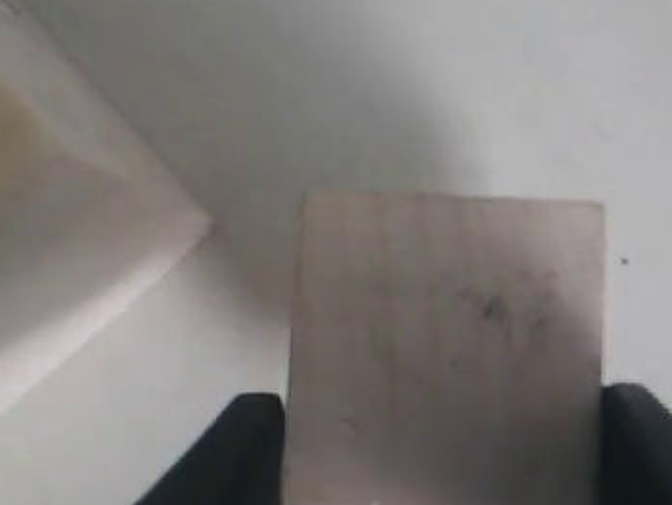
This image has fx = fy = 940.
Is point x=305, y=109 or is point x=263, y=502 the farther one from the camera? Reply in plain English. Looks like point x=305, y=109.
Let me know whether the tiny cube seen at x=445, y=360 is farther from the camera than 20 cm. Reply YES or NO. NO
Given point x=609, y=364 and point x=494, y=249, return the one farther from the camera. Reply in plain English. Point x=609, y=364 sits farther back.
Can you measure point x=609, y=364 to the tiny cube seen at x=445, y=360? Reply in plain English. Looks like 7.1 cm.
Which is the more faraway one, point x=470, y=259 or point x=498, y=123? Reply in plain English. It's point x=498, y=123.
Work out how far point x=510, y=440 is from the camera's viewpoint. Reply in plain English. 10.8 cm.
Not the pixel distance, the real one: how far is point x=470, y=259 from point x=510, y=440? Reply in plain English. I get 2.1 cm.
